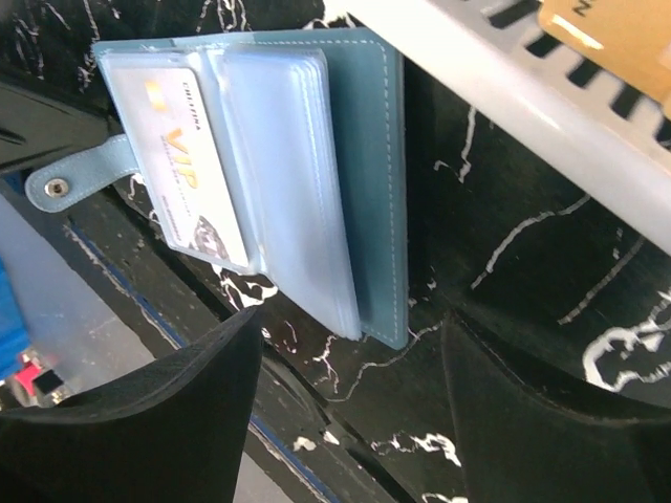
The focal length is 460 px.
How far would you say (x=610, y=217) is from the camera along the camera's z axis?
0.116 meters

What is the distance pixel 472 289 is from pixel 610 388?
5.3 centimetres

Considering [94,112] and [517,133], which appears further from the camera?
[94,112]

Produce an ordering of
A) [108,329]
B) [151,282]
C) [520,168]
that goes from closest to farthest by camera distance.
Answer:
[520,168], [151,282], [108,329]

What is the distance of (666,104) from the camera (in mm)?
83

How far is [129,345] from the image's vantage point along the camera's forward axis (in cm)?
40.1

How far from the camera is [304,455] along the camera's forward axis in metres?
0.310

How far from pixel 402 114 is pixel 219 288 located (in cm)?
16.8

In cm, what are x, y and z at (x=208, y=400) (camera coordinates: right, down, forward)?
(-2.7, 3.2, 9.7)

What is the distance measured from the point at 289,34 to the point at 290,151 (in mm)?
37

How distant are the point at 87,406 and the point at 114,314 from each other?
347mm

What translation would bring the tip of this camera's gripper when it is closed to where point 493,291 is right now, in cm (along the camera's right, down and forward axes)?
(4.8, -0.7, 0.1)

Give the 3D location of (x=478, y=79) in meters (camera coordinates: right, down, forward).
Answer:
(0.025, -0.030, 0.079)

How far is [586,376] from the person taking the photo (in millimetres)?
144

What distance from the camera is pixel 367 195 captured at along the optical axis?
14.0cm

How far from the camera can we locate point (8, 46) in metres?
0.263

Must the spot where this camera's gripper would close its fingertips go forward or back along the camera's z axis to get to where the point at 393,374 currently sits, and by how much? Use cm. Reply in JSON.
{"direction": "forward", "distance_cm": 5.4}

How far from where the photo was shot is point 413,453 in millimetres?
226

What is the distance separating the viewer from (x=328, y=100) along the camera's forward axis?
125 mm

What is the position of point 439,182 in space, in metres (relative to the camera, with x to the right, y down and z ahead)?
(0.033, -0.022, 0.142)

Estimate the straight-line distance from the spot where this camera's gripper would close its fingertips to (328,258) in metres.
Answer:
0.020

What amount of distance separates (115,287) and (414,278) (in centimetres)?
26.4

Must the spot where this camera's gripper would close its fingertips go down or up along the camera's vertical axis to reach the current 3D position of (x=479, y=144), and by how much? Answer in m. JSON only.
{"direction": "up", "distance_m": 0.051}

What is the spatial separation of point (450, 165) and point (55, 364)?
683mm

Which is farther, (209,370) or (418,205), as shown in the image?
(418,205)

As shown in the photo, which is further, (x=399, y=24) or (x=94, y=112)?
(x=94, y=112)

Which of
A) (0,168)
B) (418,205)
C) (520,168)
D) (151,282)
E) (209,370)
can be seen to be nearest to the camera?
(209,370)
